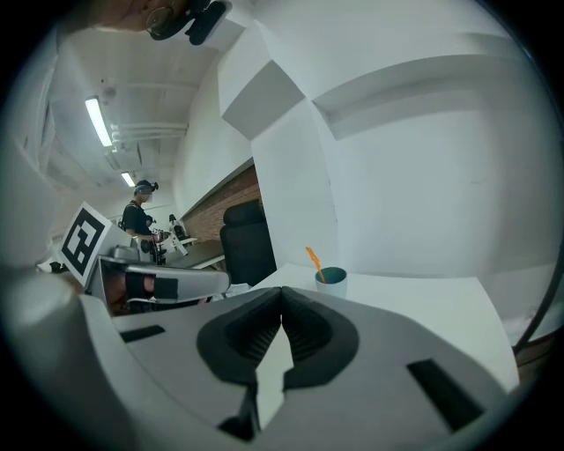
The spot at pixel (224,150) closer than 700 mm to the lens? Nope
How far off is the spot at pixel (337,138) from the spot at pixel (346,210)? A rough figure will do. 335 mm
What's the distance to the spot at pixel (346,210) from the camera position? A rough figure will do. Looks like 534 mm.
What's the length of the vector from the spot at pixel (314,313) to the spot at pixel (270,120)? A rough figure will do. roughly 712 mm
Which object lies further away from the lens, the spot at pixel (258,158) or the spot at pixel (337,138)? The spot at pixel (258,158) is further away.
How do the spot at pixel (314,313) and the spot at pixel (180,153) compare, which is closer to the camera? The spot at pixel (314,313), it seems.
